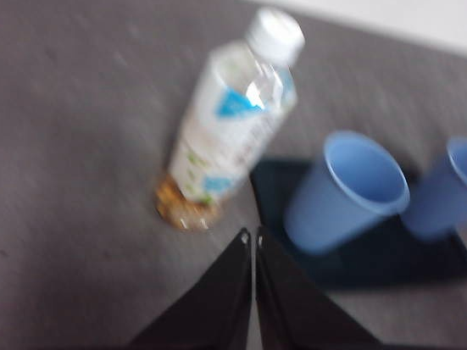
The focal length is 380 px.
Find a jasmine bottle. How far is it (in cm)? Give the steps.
Position in the image: (235, 117)
Edges: (191, 102), (271, 138)
Size in the image = sqrt((271 - 191)**2 + (138 - 102)**2) = 88 px
Real size ~ 6.3 cm
Depth = focal length * real size / size in the image = 380 * 6.3 / 88 = 27.2 cm
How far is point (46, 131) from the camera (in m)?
0.366
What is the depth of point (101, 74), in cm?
44.0
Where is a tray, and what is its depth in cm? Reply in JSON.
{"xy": [383, 252], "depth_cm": 42.3}
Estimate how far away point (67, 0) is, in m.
0.502
